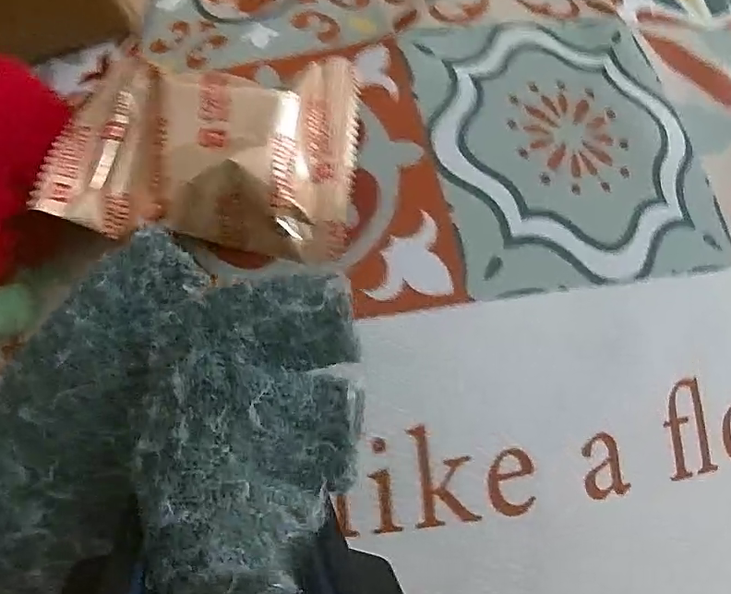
[request] How far into the scene is pixel (605, 356), counting from the camera?
[A] 363 millimeters
[B] 143 millimeters
[C] 228 millimeters
[reply] B
[request] Pixel (222, 325) is how far from the camera?
[A] 204 millimeters
[B] 106 millimeters
[reply] B
[request] What's the range from the camera to pixel (572, 379)?
[A] 142 millimeters
[B] 53 millimeters
[C] 86 millimeters
[reply] A
